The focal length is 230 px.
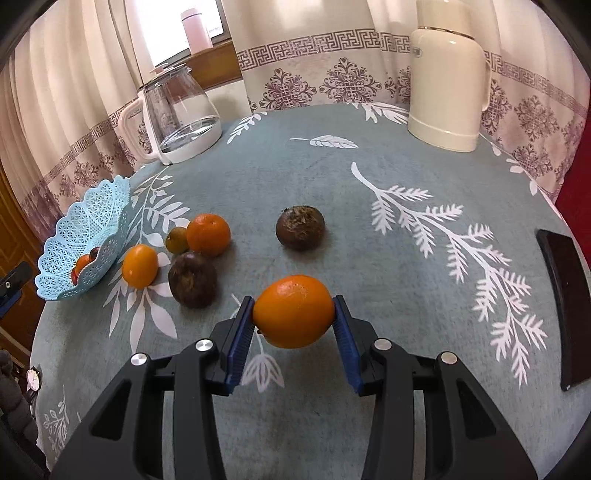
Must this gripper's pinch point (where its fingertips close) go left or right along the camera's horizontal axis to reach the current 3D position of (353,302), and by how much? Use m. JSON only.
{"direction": "right", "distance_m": 0.039}

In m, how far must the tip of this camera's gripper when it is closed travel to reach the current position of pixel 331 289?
0.037

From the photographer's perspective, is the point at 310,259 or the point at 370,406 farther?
the point at 310,259

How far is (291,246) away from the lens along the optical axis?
0.587 feet

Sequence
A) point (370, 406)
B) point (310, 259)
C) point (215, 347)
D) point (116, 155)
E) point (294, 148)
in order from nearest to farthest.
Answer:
point (215, 347), point (370, 406), point (310, 259), point (294, 148), point (116, 155)

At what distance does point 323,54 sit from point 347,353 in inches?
22.38

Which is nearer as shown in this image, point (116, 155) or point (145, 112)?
point (145, 112)

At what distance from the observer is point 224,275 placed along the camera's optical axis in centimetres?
18.3

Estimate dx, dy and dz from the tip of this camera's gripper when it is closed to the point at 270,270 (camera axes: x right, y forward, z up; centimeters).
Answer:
(-1.9, 4.9, 1.6)

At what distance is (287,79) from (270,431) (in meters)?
0.609

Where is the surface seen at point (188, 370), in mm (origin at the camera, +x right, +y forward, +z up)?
(-34, 60, -42)

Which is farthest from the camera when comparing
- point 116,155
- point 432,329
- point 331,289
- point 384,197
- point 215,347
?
point 116,155

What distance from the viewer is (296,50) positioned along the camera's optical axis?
0.385 m

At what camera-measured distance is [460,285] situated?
0.432 ft

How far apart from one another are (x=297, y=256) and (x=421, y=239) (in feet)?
0.339

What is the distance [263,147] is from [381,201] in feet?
0.682

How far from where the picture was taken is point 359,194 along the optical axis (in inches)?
8.42

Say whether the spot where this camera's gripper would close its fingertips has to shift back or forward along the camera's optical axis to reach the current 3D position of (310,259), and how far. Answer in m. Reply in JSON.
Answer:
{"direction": "forward", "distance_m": 0.047}

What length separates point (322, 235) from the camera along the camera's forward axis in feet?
0.616

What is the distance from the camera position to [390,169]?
0.232 metres

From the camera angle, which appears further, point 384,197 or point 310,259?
point 384,197

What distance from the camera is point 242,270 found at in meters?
0.183

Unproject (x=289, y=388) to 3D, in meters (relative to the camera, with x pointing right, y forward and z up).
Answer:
(-0.003, 0.116, -0.086)

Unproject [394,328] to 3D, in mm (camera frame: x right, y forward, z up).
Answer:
(64, 127, -54)

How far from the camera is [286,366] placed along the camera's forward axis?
12.6cm

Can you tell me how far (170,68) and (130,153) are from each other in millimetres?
408
